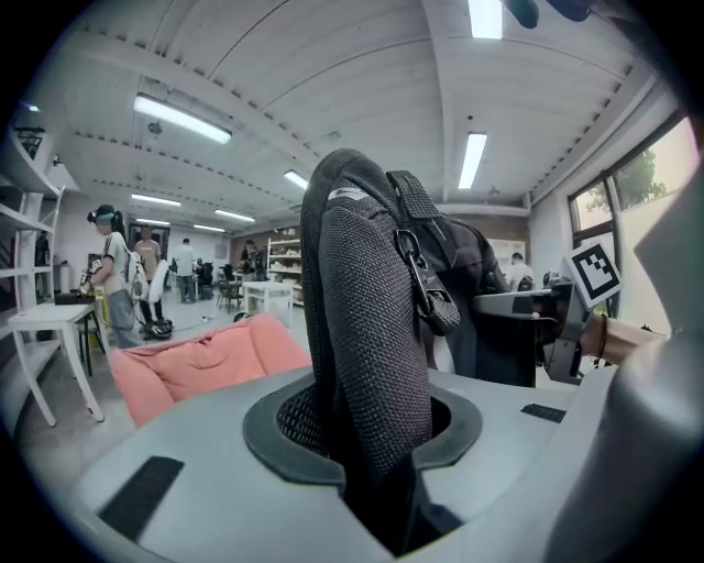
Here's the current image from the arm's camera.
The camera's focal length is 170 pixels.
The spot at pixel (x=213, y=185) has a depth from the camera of 2.855 m.
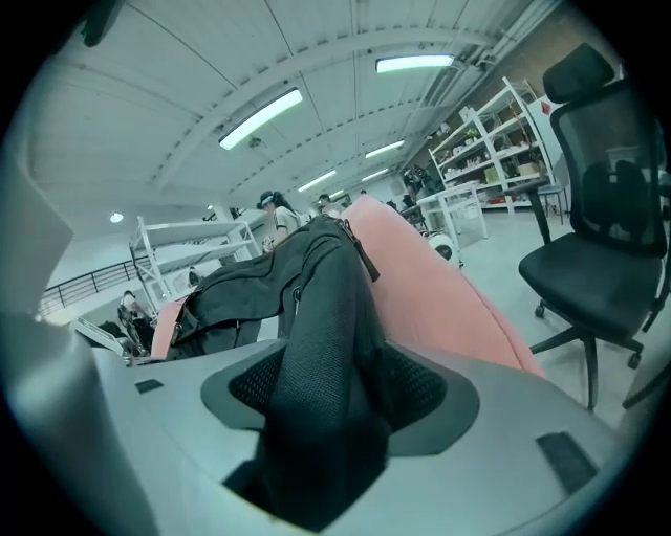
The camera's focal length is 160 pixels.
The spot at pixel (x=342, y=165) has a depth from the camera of 4.911 m.
